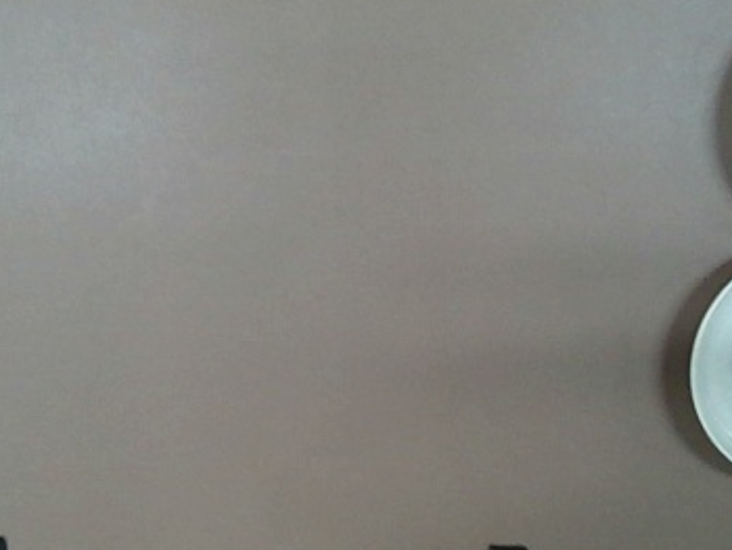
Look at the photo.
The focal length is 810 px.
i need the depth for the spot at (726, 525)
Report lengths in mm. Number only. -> 697
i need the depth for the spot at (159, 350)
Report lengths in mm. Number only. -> 644
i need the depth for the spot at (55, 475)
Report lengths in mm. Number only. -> 652
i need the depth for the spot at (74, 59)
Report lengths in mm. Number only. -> 607
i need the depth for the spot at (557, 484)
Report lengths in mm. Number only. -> 682
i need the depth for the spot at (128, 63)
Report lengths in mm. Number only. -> 611
